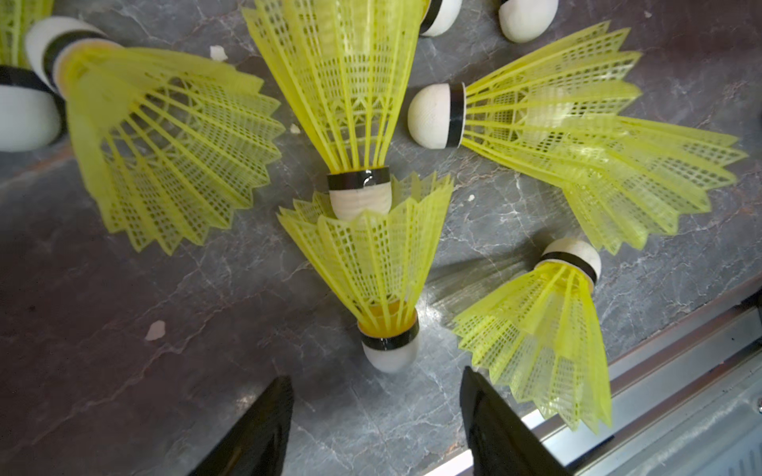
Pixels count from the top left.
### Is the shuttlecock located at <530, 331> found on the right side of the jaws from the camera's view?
Yes

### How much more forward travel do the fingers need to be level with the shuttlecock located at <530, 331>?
The shuttlecock located at <530, 331>: 1.0 cm.

